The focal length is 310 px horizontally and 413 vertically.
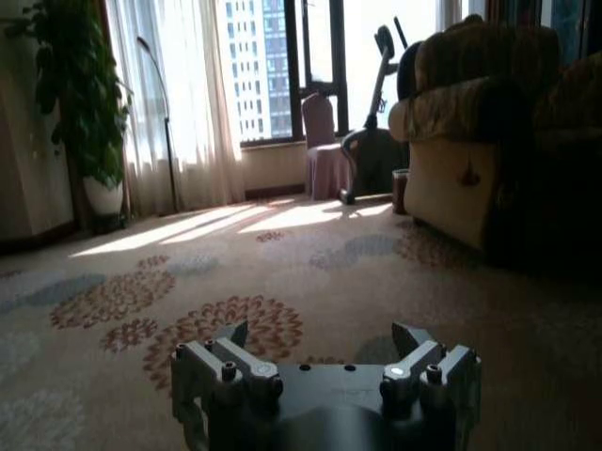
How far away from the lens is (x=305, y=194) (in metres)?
3.761

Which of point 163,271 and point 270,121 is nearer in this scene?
point 163,271

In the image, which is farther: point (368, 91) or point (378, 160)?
point (368, 91)

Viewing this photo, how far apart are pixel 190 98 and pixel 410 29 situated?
2805 mm

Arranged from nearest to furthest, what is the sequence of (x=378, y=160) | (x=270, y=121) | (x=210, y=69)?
(x=378, y=160), (x=210, y=69), (x=270, y=121)

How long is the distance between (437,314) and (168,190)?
3.284m

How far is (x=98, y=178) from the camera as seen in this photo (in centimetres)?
281.6

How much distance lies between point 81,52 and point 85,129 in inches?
19.72

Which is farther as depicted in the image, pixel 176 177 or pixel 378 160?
pixel 176 177

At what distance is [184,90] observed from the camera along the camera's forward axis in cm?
350.2

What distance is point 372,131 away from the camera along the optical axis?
10.103 ft

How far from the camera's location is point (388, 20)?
151.64 inches

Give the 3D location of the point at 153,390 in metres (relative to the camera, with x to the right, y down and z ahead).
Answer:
(-0.460, 0.370, 0.926)

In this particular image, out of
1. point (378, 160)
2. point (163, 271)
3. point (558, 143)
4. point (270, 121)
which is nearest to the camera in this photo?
point (558, 143)

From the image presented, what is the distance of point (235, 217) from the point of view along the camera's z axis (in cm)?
298.3

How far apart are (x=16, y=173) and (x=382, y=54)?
3.423 meters

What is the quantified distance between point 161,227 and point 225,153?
1080mm

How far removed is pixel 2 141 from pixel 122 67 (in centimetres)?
128.5

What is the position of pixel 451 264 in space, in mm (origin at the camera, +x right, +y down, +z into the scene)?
(748, 137, 1552)

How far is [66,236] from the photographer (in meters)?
3.012

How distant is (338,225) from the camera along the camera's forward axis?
7.751 ft

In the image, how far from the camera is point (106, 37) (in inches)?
129.45

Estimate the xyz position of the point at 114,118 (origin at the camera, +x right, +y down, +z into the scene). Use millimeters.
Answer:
(-1818, -785, 2905)
